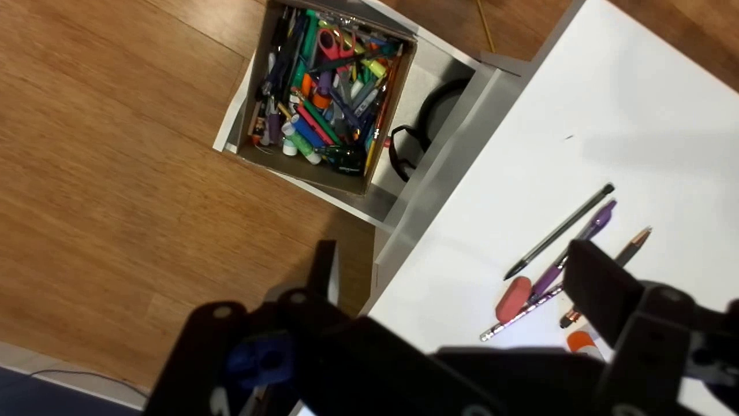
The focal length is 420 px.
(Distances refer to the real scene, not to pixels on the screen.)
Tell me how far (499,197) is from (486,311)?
0.457ft

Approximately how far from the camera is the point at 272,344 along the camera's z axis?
0.368ft

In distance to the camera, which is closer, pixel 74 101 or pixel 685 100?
pixel 685 100

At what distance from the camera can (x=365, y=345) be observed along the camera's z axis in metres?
0.089

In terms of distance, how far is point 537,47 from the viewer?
1051mm

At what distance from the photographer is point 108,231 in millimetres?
1326

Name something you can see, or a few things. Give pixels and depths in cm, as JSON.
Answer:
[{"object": "drawer", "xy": [377, 203], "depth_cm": 80.6}, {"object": "pink eraser", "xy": [513, 299], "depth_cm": 46.8}, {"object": "blue marker", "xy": [308, 132], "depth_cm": 64.1}]

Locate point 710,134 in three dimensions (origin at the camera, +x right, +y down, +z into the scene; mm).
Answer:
(319, -72, 399)

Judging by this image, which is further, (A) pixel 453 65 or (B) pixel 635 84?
(A) pixel 453 65

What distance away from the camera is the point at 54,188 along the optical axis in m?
1.277

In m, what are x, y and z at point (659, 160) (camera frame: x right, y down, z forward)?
(0.279, -0.048, 0.411)

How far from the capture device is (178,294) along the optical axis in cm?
141.0

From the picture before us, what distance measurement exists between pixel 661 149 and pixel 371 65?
1.272ft

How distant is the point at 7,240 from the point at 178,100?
0.778 metres

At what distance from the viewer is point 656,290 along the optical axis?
0.118 meters

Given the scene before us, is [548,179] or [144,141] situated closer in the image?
[548,179]

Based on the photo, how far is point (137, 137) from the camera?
1.200 m

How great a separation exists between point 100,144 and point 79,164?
10.0 cm
